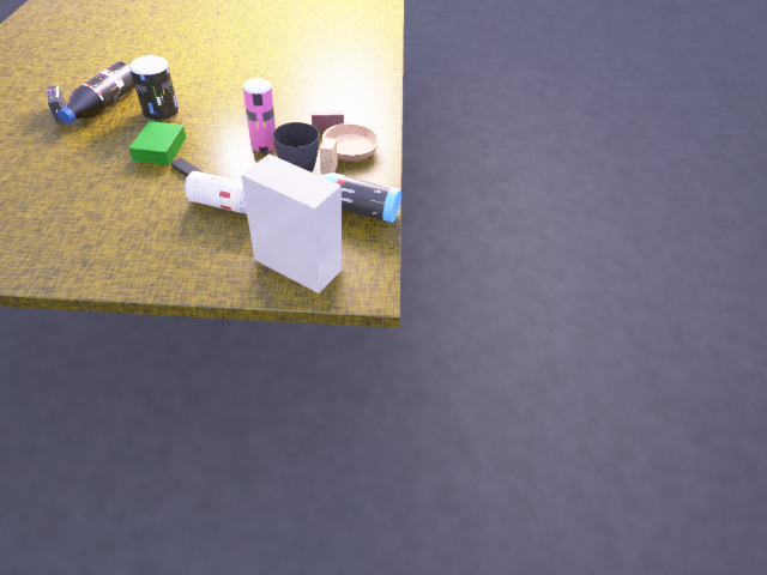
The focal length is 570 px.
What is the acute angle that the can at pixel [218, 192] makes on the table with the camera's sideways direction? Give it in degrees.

16°.

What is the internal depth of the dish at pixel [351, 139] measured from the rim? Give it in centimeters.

1.9 cm.

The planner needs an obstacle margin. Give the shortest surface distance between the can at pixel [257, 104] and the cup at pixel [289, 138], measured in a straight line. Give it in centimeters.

3.0 cm.

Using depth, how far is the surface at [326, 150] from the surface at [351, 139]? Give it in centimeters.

13.4 cm.

